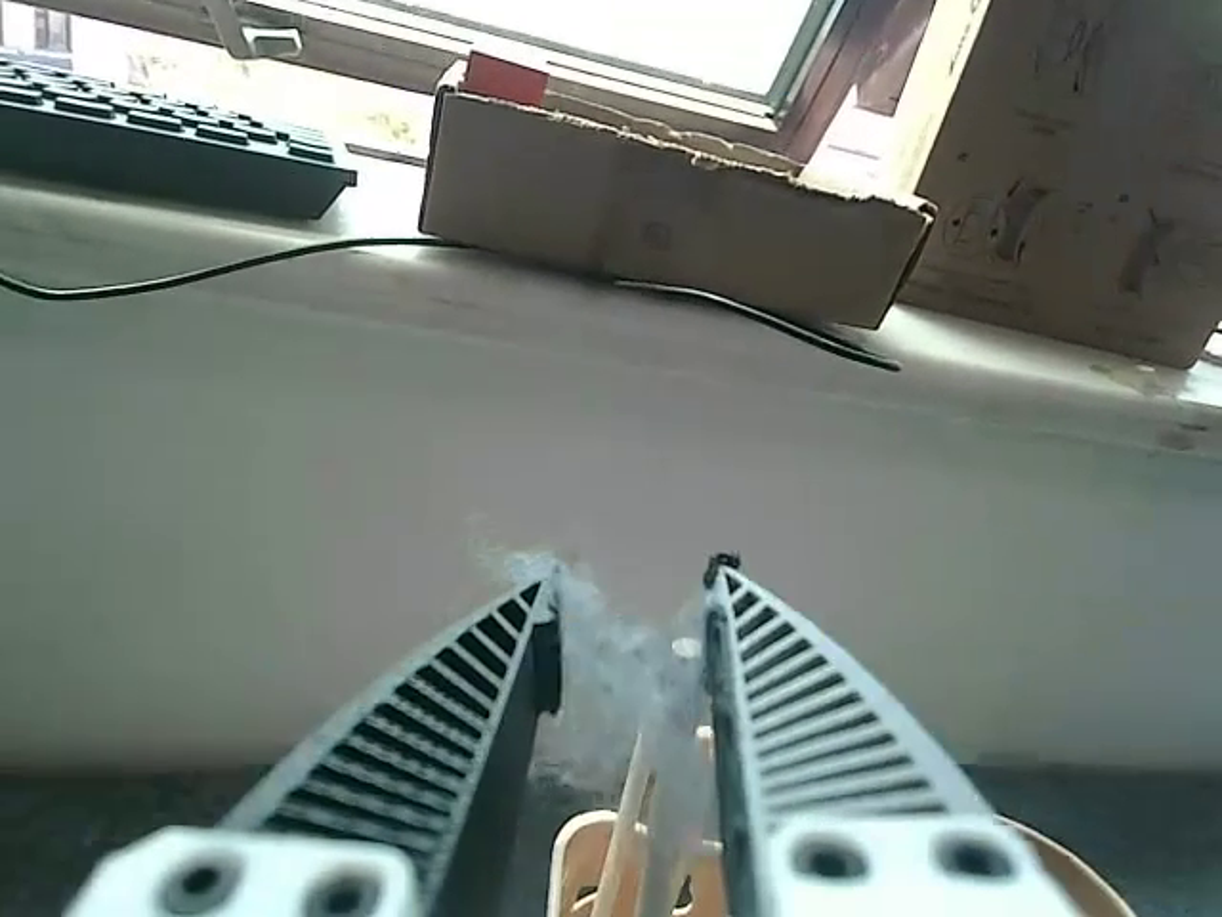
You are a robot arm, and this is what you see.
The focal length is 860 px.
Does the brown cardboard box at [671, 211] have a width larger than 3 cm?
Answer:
yes
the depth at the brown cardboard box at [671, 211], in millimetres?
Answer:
309 mm
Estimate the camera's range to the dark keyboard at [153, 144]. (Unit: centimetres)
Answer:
27.4 cm
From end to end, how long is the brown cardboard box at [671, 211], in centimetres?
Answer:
18.3 cm
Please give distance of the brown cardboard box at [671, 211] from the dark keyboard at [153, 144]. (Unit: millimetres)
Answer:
170 mm
